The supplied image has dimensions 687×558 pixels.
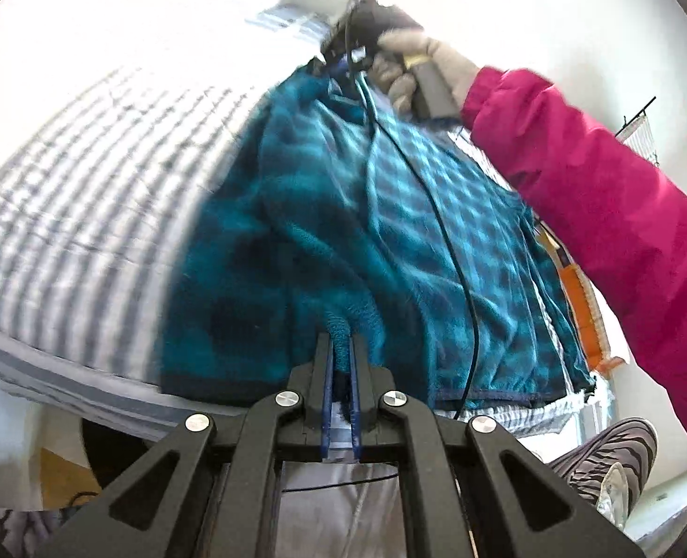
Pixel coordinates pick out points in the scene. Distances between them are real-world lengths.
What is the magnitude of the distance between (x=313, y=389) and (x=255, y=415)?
0.02m

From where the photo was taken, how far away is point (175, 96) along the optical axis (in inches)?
9.43

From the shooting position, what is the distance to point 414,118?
0.24 m

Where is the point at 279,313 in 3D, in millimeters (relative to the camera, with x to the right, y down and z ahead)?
(-39, 21, 171)

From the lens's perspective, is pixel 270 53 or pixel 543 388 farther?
pixel 270 53

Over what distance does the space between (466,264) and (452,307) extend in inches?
3.65

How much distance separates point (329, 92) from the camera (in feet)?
1.11

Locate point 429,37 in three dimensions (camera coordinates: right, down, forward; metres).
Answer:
(0.084, -0.229, 0.196)

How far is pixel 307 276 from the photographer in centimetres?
17.6

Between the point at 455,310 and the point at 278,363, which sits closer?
the point at 278,363

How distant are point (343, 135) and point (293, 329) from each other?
10.09 inches

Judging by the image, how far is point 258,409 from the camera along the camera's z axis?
73mm

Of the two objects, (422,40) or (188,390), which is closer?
(188,390)

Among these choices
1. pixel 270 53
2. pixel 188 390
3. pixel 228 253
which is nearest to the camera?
pixel 188 390

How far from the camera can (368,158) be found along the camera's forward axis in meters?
0.32

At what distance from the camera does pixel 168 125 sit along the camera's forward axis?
21.9 cm

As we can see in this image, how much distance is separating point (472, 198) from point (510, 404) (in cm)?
34.8

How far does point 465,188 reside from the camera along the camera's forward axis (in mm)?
477

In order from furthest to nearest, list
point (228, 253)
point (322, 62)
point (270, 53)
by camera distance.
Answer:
point (270, 53), point (322, 62), point (228, 253)

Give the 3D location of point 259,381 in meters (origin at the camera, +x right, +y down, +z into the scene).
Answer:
(-0.046, 0.057, 0.149)

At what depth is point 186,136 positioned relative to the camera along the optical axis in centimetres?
22.6

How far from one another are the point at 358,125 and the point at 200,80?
23.0 centimetres

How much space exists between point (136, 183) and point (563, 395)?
557 mm
